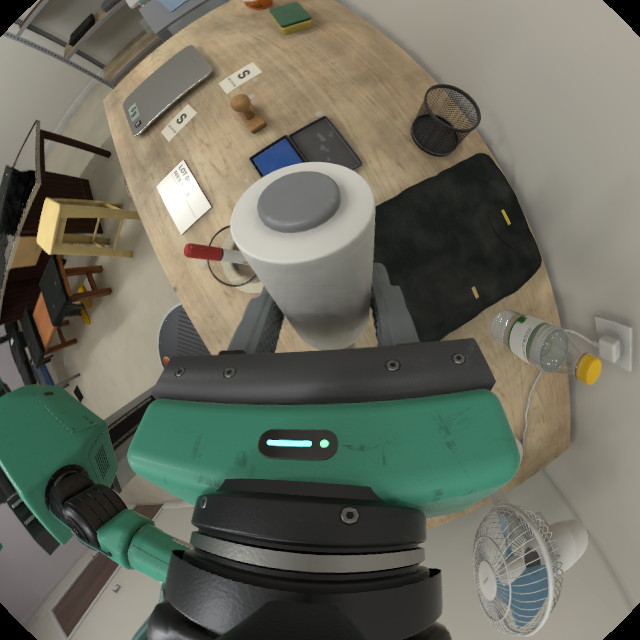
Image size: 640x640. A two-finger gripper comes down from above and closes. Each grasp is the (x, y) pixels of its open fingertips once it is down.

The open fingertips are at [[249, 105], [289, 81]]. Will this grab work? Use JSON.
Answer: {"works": false, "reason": "finger_hits_object"}

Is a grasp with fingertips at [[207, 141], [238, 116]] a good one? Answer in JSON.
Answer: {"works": false, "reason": "finger_hits_object"}

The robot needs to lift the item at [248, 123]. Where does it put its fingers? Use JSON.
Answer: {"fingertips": [[231, 117], [258, 100]]}

